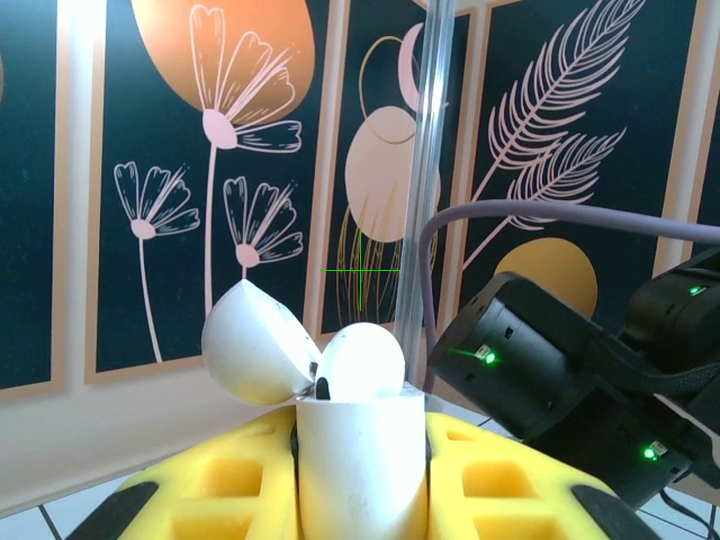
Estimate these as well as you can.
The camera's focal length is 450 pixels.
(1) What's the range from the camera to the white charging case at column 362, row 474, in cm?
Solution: Approximately 6.3 cm.
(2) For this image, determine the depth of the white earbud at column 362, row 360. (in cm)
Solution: Somewhere near 7.8 cm.
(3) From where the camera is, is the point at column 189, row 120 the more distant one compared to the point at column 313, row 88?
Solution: no
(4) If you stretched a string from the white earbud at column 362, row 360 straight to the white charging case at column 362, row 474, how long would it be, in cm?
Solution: My estimate is 2.0 cm.
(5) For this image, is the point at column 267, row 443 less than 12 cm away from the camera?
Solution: yes
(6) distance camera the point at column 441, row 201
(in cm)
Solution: The camera is 88.0 cm from the point at column 441, row 201.
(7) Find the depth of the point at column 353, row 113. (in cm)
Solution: About 74.2 cm.
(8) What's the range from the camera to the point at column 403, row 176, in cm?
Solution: About 86.7 cm from the camera.
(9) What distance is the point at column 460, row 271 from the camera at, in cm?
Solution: The point at column 460, row 271 sits about 85.8 cm away.
